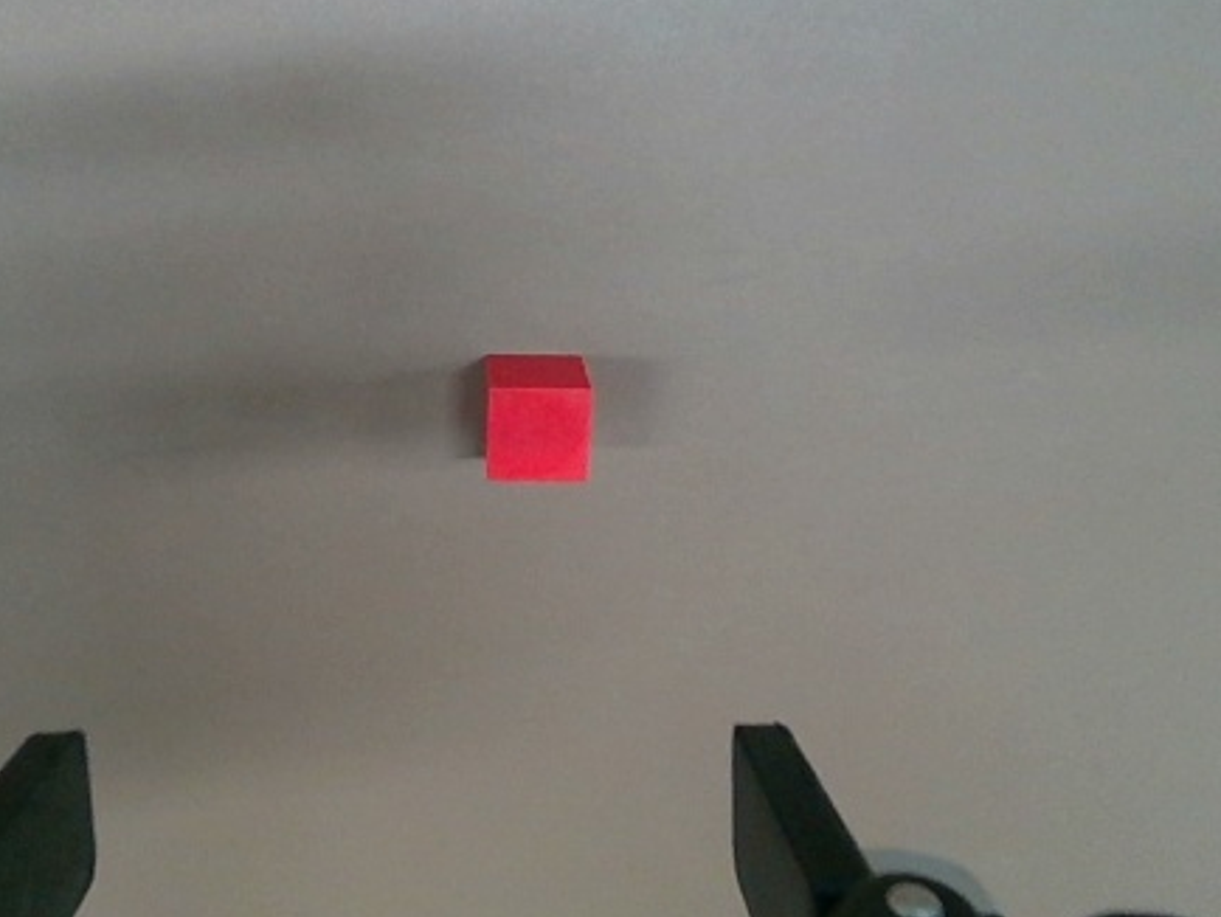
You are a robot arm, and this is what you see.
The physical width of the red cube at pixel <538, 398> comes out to 3.6cm.
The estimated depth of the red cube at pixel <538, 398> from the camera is 37.0cm.
